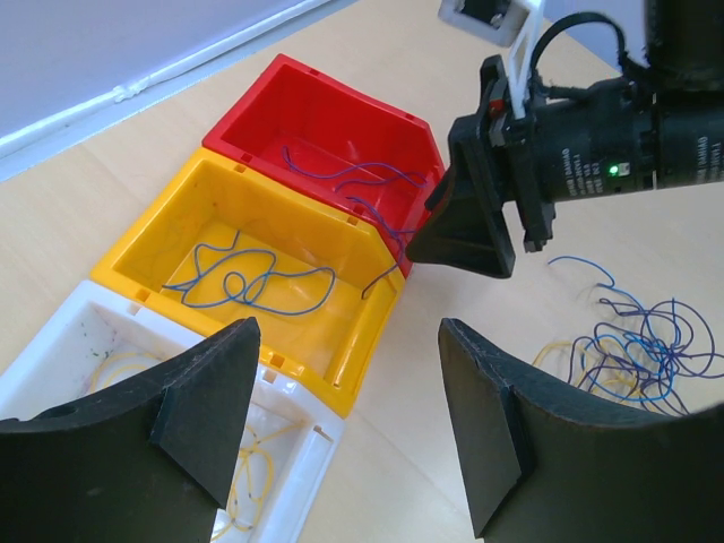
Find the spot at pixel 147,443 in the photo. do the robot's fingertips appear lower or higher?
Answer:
higher
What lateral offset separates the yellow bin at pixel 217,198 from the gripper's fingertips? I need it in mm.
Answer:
left: 108
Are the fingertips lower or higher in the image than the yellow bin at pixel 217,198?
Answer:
lower
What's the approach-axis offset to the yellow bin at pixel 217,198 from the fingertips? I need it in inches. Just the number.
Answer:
7.2
